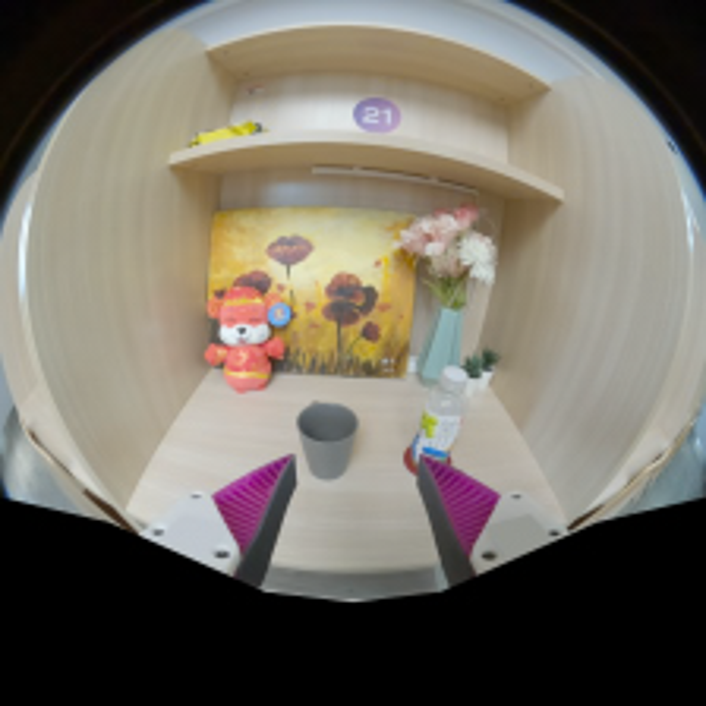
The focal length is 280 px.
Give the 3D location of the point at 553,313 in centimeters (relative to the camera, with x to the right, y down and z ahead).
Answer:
(38.5, -7.5, 42.6)

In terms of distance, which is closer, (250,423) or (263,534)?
(263,534)

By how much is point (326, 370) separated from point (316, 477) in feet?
0.99

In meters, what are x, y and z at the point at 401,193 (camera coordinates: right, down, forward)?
(0.116, -0.383, 0.583)

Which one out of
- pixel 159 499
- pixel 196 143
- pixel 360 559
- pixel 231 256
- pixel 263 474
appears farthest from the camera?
pixel 231 256

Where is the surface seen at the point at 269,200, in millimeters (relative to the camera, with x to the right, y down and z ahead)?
(-207, -374, 581)

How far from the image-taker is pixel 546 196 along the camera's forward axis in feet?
1.20

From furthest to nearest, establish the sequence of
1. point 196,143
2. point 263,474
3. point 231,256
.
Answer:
point 231,256 > point 196,143 > point 263,474

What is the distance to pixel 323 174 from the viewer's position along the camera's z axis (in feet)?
1.83

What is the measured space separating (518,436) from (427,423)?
28.9cm

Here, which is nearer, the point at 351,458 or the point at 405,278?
the point at 351,458

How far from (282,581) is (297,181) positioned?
1.20m

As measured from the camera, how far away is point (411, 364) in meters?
0.73

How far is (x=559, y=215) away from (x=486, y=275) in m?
0.21

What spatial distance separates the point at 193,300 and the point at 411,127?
0.67 metres

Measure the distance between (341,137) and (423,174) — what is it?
0.28 m

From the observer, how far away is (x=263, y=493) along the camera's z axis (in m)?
0.11

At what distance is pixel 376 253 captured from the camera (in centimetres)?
59.6

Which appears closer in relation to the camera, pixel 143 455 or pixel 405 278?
pixel 143 455

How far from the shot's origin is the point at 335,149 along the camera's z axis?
0.38m

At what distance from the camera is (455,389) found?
35.5cm

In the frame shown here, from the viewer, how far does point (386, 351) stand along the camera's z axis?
65.7cm

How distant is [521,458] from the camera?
445mm
